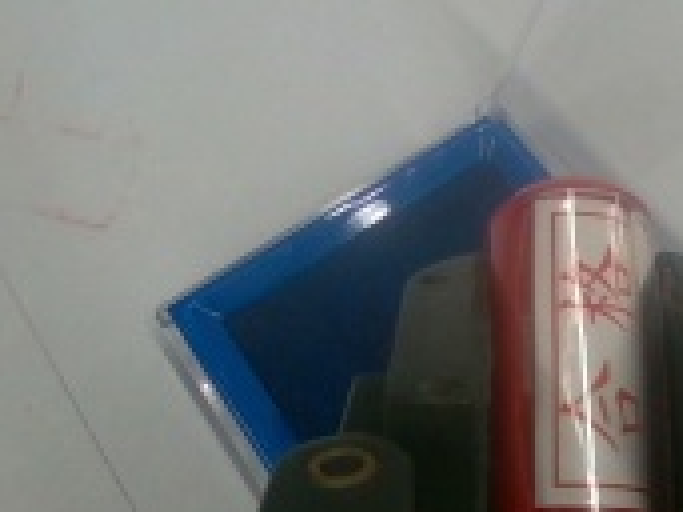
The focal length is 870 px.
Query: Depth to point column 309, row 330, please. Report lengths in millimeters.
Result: Point column 309, row 330 sits about 177 millimeters away.
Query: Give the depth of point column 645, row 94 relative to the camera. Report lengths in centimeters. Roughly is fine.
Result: Depth: 21 centimeters.
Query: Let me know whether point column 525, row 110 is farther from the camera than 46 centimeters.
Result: no
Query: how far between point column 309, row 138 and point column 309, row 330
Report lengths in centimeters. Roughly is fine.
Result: Roughly 6 centimeters in a straight line.
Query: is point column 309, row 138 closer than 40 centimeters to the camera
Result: yes
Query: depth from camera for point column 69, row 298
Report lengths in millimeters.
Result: 205 millimeters from the camera.
